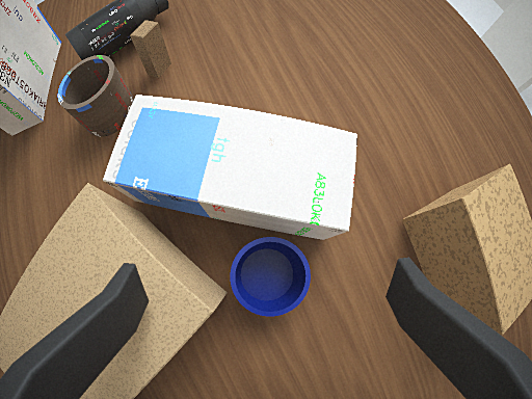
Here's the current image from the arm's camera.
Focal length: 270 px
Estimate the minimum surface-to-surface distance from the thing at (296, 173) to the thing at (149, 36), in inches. about 2.4 inches
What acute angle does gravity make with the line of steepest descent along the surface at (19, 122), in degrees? about 0 degrees
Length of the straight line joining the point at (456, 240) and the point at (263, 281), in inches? about 5.6 inches
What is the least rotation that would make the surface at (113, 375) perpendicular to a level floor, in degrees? about 90 degrees
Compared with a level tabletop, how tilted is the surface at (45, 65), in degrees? about 90 degrees
